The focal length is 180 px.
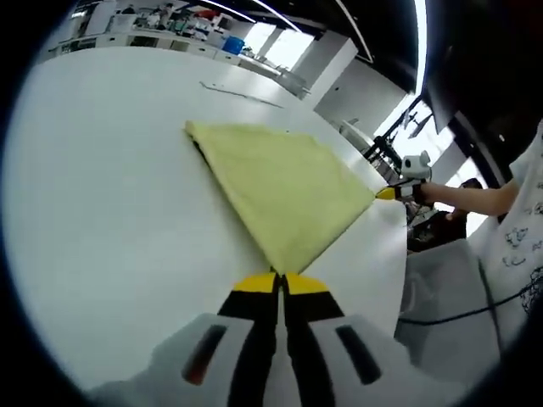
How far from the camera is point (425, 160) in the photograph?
348 millimetres

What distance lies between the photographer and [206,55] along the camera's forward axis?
5.038 ft

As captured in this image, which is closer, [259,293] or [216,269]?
[259,293]

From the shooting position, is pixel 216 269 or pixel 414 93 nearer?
pixel 216 269

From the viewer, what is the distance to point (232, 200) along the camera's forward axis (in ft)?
0.522

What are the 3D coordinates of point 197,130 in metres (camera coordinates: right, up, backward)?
(-0.103, 0.087, -0.198)

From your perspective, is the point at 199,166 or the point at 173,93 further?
the point at 173,93

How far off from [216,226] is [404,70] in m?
5.138

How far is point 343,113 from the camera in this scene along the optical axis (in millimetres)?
4497

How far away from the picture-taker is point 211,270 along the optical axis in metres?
0.110

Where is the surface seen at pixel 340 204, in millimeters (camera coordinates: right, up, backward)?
(98, -9, -270)

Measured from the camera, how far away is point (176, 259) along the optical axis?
0.328 feet

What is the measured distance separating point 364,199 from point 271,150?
22.9 centimetres

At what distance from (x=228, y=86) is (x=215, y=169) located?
382 mm

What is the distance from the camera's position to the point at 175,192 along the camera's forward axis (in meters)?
0.132

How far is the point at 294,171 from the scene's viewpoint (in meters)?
0.257

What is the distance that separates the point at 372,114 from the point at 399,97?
3.407 ft

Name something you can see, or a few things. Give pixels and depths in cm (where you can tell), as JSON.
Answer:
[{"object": "pale yellow garment", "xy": [284, 190], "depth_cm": 21.2}, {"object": "white table", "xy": [110, 195]}]
